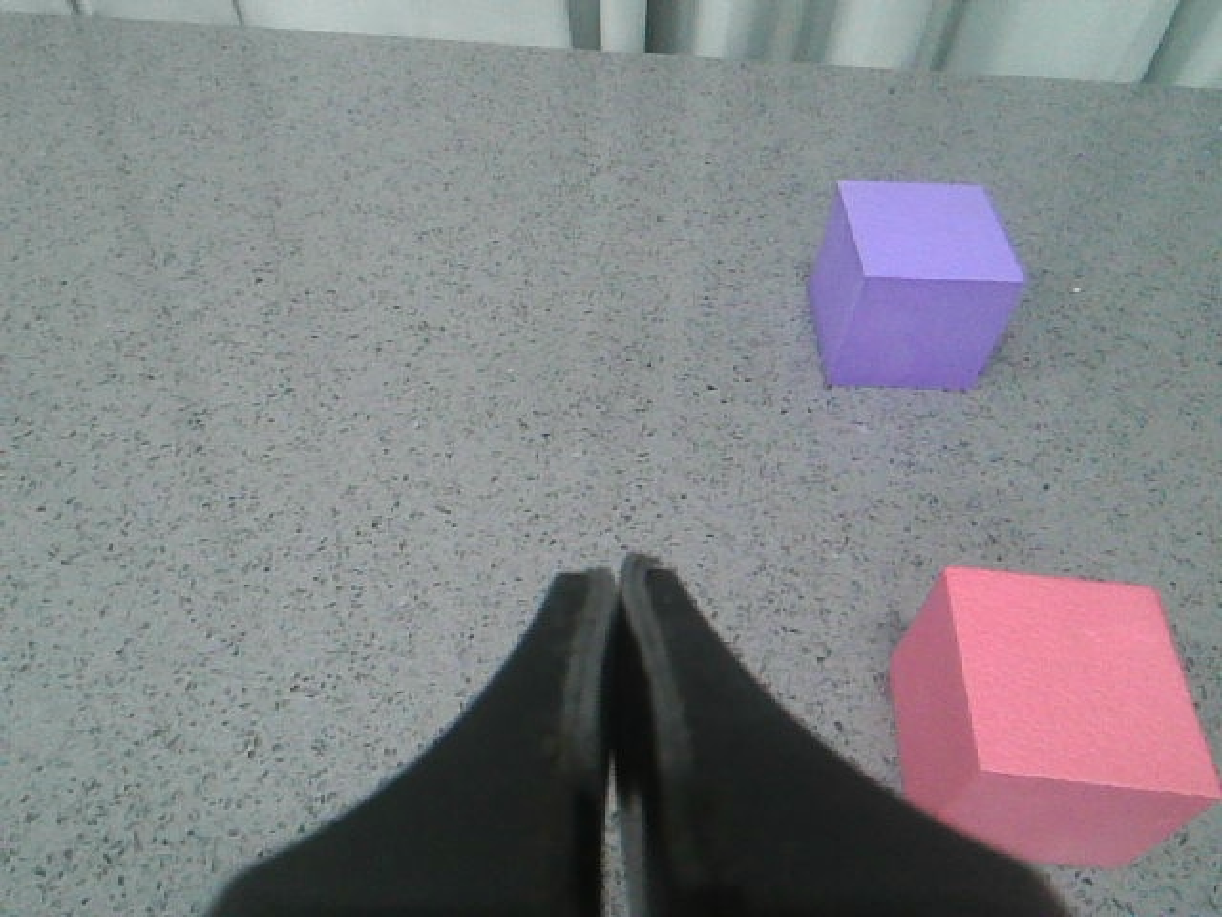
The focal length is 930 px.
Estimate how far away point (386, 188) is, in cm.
46.7
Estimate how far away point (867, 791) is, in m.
0.070
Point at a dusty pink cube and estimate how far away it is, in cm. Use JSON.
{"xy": [1054, 744], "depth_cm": 23.3}
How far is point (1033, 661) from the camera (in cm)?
24.8
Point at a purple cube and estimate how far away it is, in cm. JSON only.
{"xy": [913, 291], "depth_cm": 35.3}
